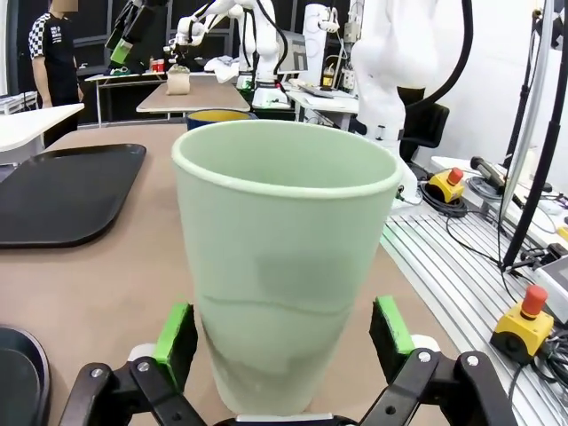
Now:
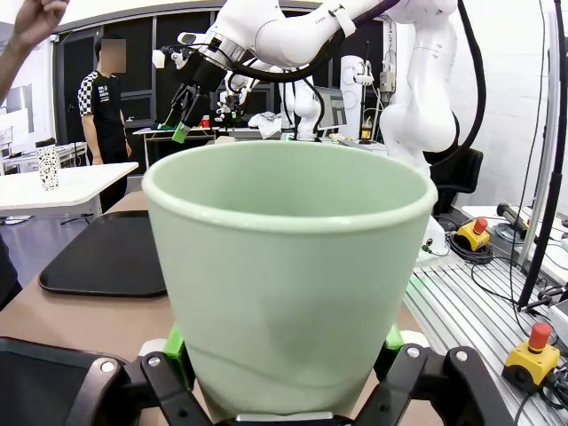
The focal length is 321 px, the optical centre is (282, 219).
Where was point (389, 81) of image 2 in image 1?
[353, 32]
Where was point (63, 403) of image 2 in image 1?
out of view
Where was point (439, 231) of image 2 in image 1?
[411, 178]
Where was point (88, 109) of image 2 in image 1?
[39, 51]
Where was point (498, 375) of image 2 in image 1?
[486, 342]
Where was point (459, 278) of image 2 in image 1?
[433, 230]
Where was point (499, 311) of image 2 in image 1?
[479, 269]
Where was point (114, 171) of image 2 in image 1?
[59, 113]
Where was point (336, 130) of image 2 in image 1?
[296, 76]
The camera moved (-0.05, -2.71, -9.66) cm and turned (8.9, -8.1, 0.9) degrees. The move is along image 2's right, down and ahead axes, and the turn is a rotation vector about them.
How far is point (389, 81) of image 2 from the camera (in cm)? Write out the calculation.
Same point in image 1: (353, 32)
Lens distortion: too large to triangulate
Estimated depth ≈ 452.8 cm
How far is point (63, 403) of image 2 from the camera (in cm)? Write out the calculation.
Same point in image 1: out of view, so can't triangulate
Estimated depth ≈ 22.5 cm
